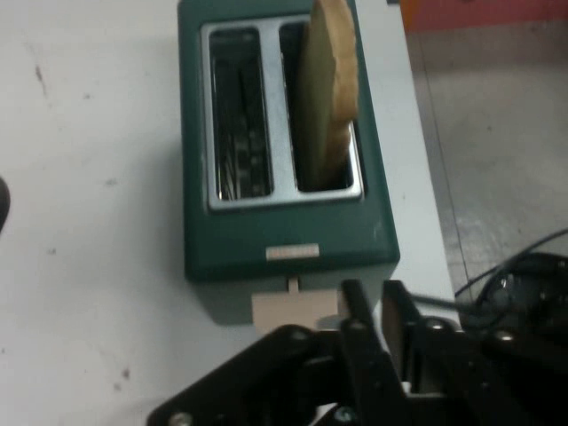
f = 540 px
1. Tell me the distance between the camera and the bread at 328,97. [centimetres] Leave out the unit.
30.7
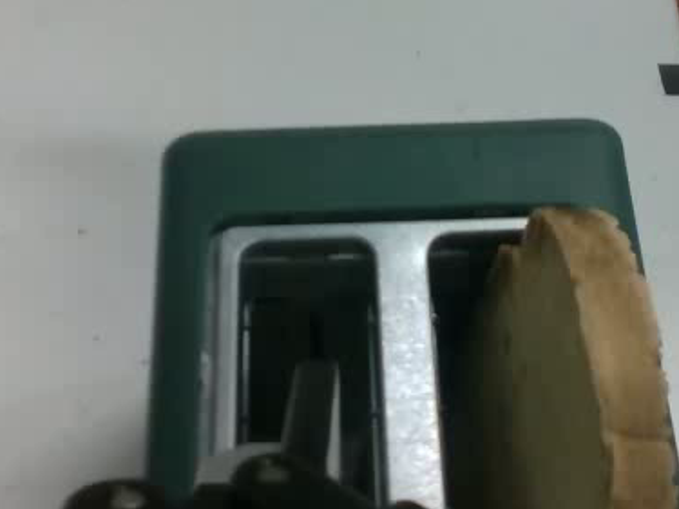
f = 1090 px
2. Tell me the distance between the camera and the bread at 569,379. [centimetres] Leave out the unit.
22.5
